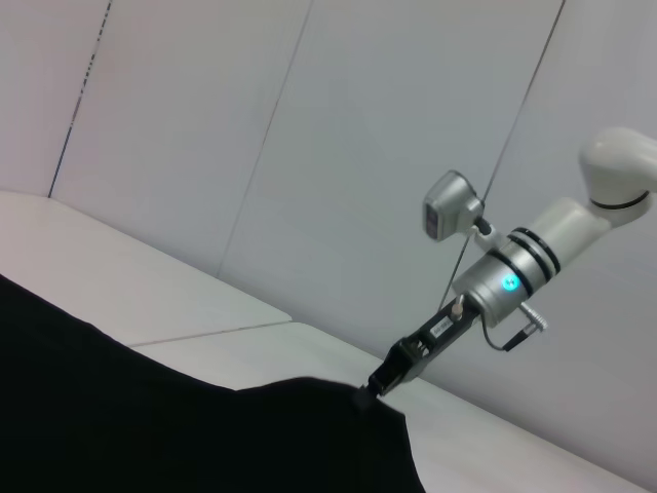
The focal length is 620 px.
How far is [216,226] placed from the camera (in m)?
1.04

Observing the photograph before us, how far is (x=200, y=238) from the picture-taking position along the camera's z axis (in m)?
1.05

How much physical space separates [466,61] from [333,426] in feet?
1.84

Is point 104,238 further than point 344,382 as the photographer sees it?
Yes

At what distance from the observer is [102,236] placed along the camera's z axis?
1.02m

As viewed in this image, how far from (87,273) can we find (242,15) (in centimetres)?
49.0

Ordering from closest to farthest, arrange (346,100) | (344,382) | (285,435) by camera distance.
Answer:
(285,435), (344,382), (346,100)

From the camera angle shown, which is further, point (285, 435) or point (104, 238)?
point (104, 238)

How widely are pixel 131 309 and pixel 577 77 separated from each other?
2.128 feet

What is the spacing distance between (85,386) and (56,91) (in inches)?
28.82

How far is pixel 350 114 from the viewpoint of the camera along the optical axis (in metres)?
0.95

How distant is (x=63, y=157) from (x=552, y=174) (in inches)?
32.66

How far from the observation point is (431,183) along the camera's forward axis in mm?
912

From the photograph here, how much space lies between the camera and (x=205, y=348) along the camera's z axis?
27.53 inches

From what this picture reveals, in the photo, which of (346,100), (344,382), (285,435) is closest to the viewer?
(285,435)

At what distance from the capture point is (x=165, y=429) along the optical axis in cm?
48.7

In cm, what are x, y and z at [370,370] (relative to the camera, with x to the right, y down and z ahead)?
(6.6, 16.4, 85.4)

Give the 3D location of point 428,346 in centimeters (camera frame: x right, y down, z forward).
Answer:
(10.7, 9.6, 62.5)

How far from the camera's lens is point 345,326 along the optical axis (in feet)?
3.16

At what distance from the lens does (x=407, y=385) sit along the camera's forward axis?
850 mm

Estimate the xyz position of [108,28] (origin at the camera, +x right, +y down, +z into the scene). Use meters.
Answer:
(-0.370, -0.386, 1.096)

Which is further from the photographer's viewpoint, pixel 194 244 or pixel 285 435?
pixel 194 244

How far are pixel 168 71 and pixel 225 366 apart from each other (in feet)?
1.97
